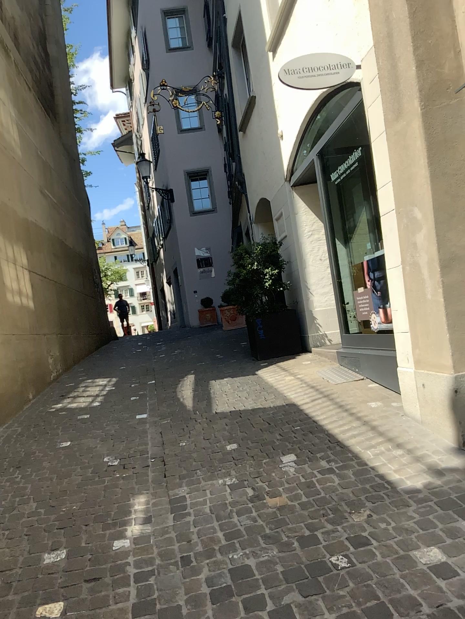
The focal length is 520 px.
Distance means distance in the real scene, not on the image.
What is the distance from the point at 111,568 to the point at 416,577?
1353 mm

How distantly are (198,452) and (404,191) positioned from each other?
7.65ft

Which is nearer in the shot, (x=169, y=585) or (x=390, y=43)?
(x=169, y=585)

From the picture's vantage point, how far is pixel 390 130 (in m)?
3.51

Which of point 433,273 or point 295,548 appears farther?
point 433,273

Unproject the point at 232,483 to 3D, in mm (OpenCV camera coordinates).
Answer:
(-6, 1072, 3154)

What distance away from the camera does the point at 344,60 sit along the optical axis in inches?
161

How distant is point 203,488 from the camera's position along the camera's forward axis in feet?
10.3

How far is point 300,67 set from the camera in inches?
164

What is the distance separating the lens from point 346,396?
452 cm

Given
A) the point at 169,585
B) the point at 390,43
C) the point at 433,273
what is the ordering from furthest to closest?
1. the point at 390,43
2. the point at 433,273
3. the point at 169,585

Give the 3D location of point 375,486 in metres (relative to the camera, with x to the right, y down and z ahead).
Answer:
(0.78, 0.98, 2.84)

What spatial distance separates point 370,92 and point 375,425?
245 cm

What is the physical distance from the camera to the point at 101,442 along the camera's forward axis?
13.9 ft

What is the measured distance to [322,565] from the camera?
2227 millimetres

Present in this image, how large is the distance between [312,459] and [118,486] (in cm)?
126

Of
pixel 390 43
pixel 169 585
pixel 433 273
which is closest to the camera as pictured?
pixel 169 585

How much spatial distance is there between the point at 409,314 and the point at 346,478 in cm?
120

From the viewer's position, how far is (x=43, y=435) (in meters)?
4.56

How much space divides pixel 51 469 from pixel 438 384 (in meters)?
2.75

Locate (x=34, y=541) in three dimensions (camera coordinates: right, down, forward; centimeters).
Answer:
(-105, 123, 272)

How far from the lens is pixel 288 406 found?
4465mm
